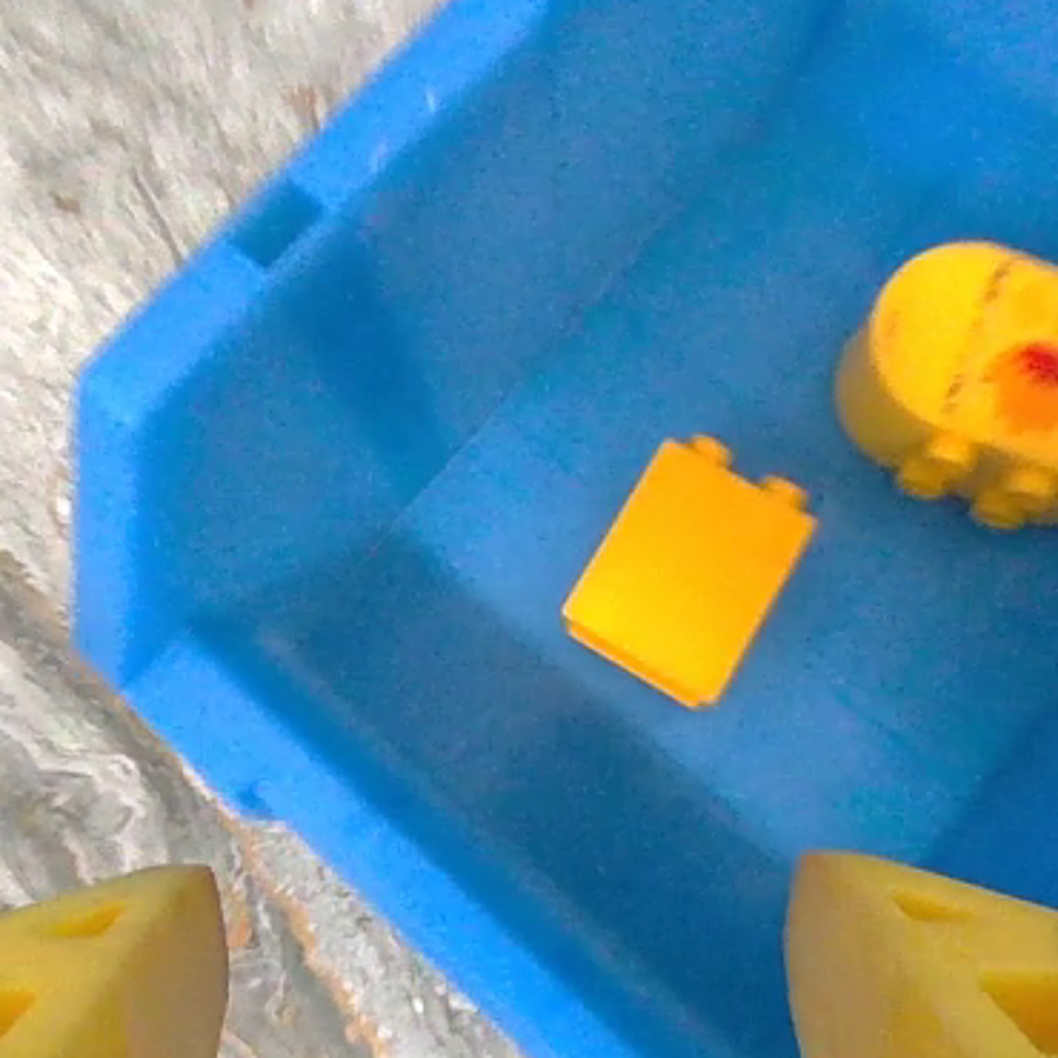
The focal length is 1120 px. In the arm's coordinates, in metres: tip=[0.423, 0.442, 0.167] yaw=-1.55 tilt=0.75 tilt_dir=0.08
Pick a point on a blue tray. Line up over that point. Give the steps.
Blue tray: at (793, 47)
Spot straight below the gripper: (549, 872)
Gap right in the image ≈ 0.061 m
Gap up in the image ≈ 0.169 m
Image right, in the arm's axes = (cos(yaw), sin(yaw)) = (cos(-1.55), sin(-1.55)) = (0.021, -1.000)
Image up, in the arm's axes = (-sin(yaw), cos(yaw)) = (1.000, 0.021)
Move = gap right × image right + gap up × image up = 0.061 × (0.021, -1.000) + 0.169 × (1.000, 0.021) = (0.170, -0.057) m
Target = tip + move = (0.423, 0.442) + (0.170, -0.057) = (0.593, 0.385) m
Length of the move = √(0.170² + (-0.057)²) = 0.179 m
Lined up to begin with (within 0.02 m)? 0.179 ≥ 0.02, so no
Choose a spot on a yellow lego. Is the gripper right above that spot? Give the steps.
Yellow lego: at (679, 587)
Spot straight below the gripper: (549, 872)
Gap right in the image ≈ 0.026 m
Gap up in the image ≈ 0.049 m
Image right, in the arm's axes = (cos(yaw), sin(yaw)) = (cos(-1.55), sin(-1.55)) = (0.021, -1.000)
Image up, in the arm's axes = (-sin(yaw), cos(yaw)) = (1.000, 0.021)
Move = gap right × image right + gap up × image up = 0.026 × (0.021, -1.000) + 0.049 × (1.000, 0.021) = (0.050, -0.025) m
Target = tip + move = (0.423, 0.442) + (0.050, -0.025) = (0.473, 0.417) m
Length of the move = √(0.050² + (-0.025)²) = 0.056 m
Lined up (within 0.02 m)? 0.056 ≥ 0.02, so no
